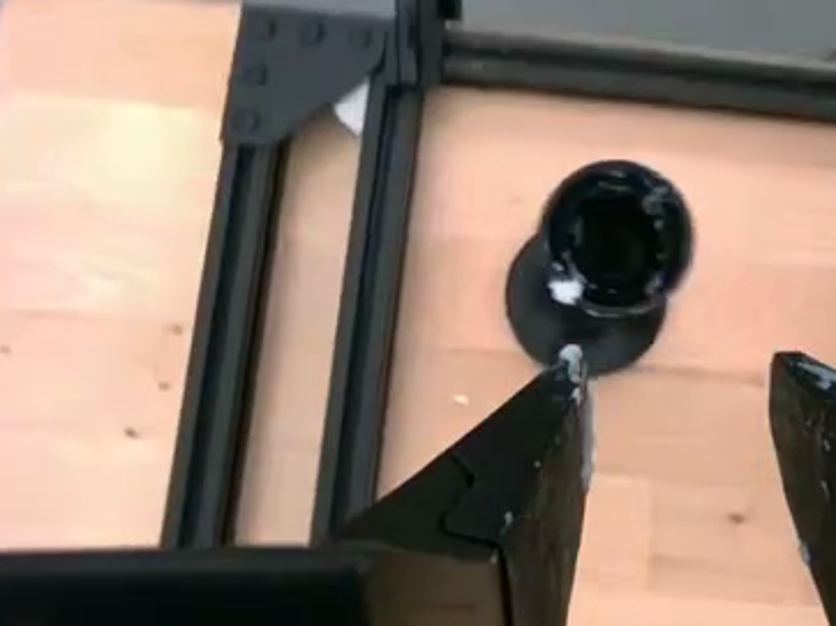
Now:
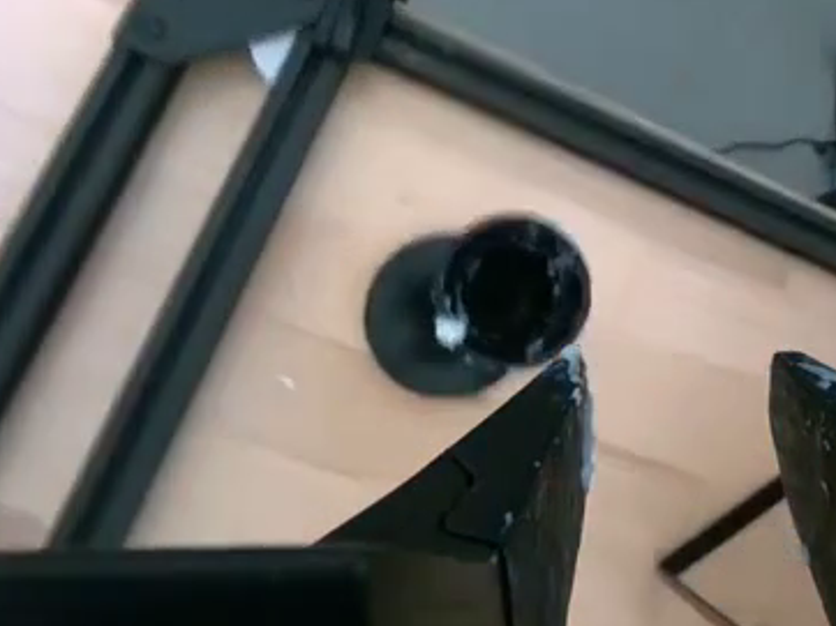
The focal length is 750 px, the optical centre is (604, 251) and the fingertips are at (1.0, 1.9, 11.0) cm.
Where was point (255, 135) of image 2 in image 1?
[361, 184]
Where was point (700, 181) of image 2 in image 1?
[796, 91]
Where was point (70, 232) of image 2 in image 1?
[240, 318]
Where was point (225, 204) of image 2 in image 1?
[356, 255]
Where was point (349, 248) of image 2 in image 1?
[475, 261]
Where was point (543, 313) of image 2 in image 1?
[656, 252]
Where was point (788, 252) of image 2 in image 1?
out of view
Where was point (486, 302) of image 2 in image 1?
[600, 261]
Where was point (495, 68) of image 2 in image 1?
[557, 49]
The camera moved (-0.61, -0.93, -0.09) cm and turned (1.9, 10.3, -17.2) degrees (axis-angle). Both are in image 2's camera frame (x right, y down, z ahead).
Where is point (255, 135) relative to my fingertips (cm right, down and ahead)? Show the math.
Same point in image 1: (361, 184)
Lens distortion: small
Corrected for the turn = (361, 184) rotated by (-1.9, -10.3, 17.2) degrees = (235, 110)
Parallax in y = 110 - 135 = -25 px
Pixels from centre = 110 - 251 = -141 px
Depth = (focal length · move down - pixels from centre · move ahead) / parallax = (750 · (-0.93) - (-141) · (-0.09)) / (-25) = (-697.5 - 12.69) / (-25) = -710.19 / (-25) = 28.4 cm
Right of the camera = (x - centre x) · depth / focal length = (255 - 604) · 28.4 / 750 = -13.2 cm
Down from the camera = (y - centre y) · depth / focal length = (135 - 251) · 28.4 / 750 = -4.4 cm
Offset = (right, down, depth) - fingertips = (-13.2, -4.4, 28.4) - (1.0, 1.9, 11.0) = (-14.2, -6.3, 17.4) cm
Between the fingers? no
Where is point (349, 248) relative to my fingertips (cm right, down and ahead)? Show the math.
Same point in image 1: (475, 261)
Lens distortion: small
Corrected for the turn = (475, 261) rotated by (-1.9, -10.3, 17.2) degrees = (331, 225)
Parallax in y = 225 - 248 = -23 px
Pixels from centre = 225 - 251 = -26 px
Depth = (focal length · move down - pixels from centre · move ahead) / parallax = (750 · (-0.93) - (-26) · (-0.09)) / (-23) = (-697.5 - 2.34) / (-23) = -699.84 / (-23) = 30.4 cm
Right of the camera = (x - centre x) · depth / focal length = (349 - 604) · 30.4 / 750 = -10.3 cm
Down from the camera = (y - centre y) · depth / focal length = (248 - 251) · 30.4 / 750 = -0.1 cm
Offset = (right, down, depth) - fingertips = (-10.3, -0.1, 30.4) - (1.0, 1.9, 11.0) = (-11.3, -2.0, 19.4) cm
Between the fingers? no
